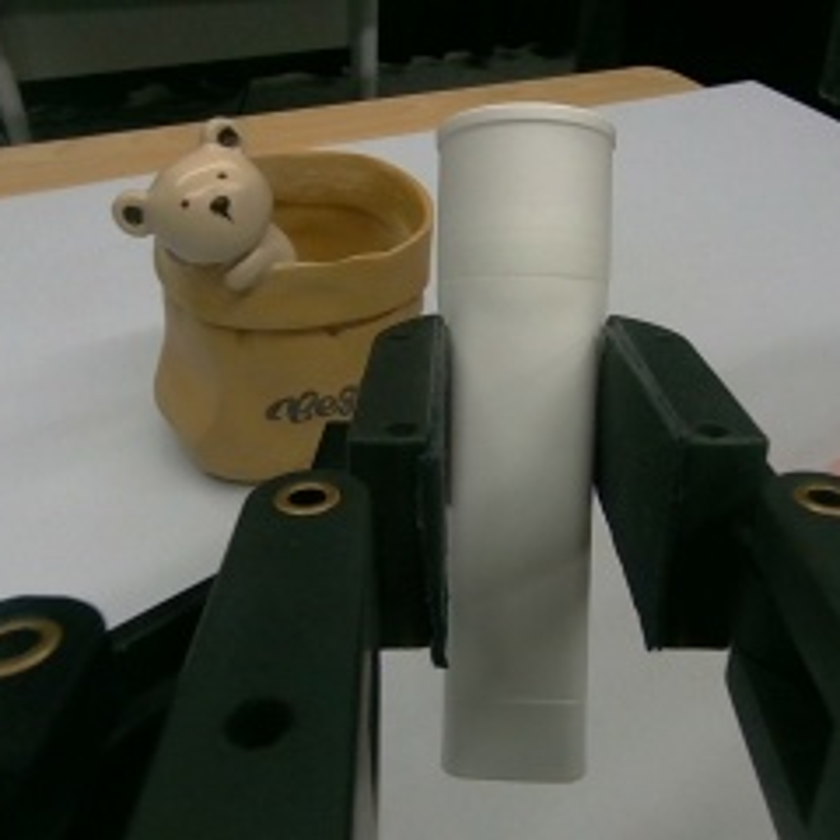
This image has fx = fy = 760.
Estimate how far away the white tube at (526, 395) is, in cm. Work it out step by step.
Real span ≈ 8.2 cm
Opposite edges: (526, 103), (526, 778)
Span in pixels = 778 − 103 = 675 px
Distance = focal length × real span / span in pixels = 760 × 8.2 / 675 = 9.2 cm
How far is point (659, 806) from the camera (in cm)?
17.6
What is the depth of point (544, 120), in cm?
9.1
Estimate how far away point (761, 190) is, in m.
0.435
